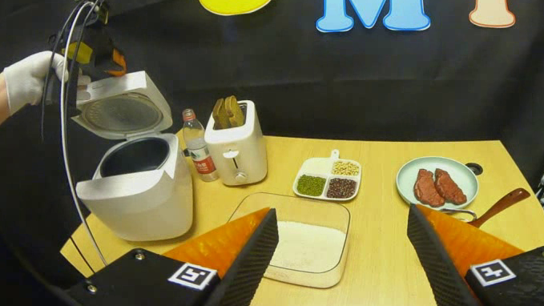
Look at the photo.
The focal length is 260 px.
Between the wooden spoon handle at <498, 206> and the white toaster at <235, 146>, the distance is 52 cm.
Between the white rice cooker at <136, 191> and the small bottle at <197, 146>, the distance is 23 cm.
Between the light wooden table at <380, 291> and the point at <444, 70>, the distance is 71 cm.
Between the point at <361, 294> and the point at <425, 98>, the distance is 67 cm.
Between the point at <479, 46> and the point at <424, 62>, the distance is 20 cm.
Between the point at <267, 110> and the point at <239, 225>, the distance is 76 cm.
